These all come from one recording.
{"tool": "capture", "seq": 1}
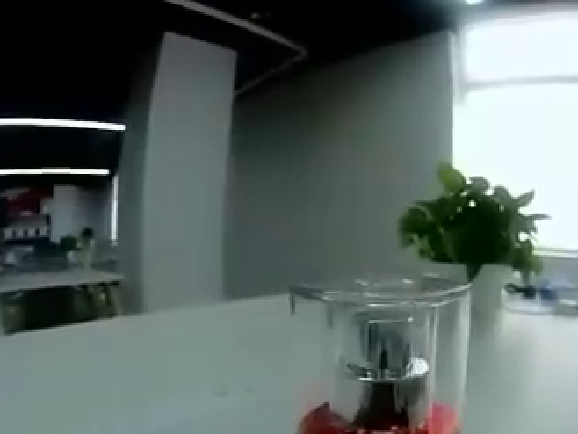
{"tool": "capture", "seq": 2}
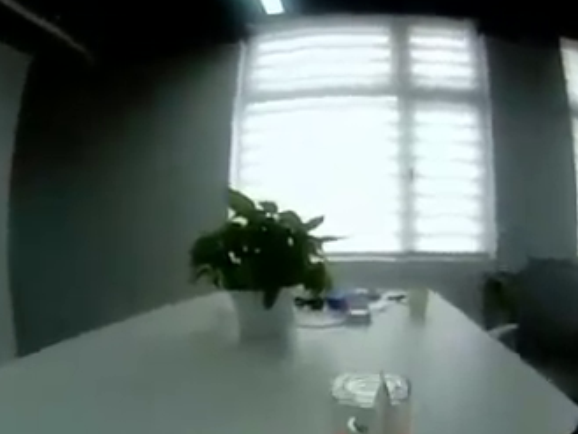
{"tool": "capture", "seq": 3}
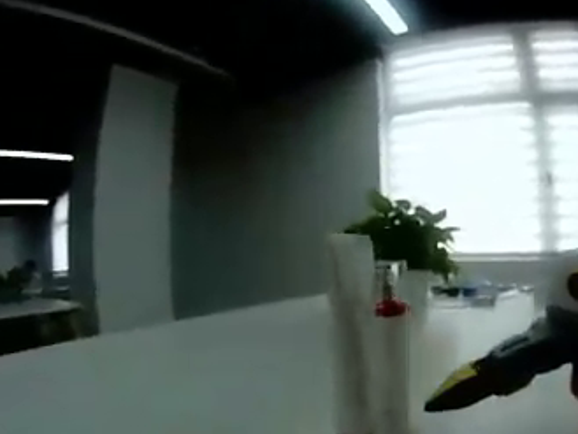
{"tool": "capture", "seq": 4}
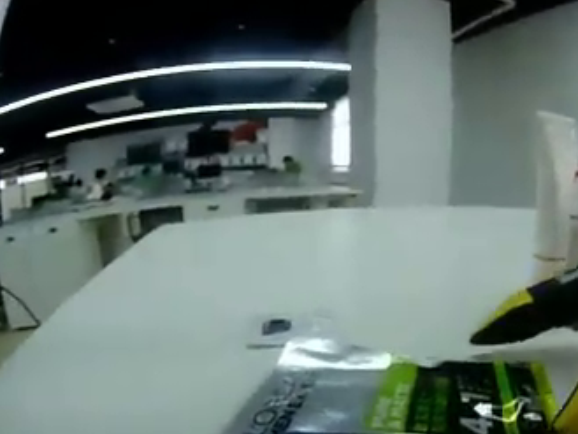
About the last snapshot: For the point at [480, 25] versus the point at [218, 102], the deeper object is the point at [218, 102].
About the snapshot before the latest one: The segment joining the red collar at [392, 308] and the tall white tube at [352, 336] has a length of 2.6 inches.
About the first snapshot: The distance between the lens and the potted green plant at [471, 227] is 29.0 inches.
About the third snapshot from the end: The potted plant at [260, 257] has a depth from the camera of 34.5 inches.
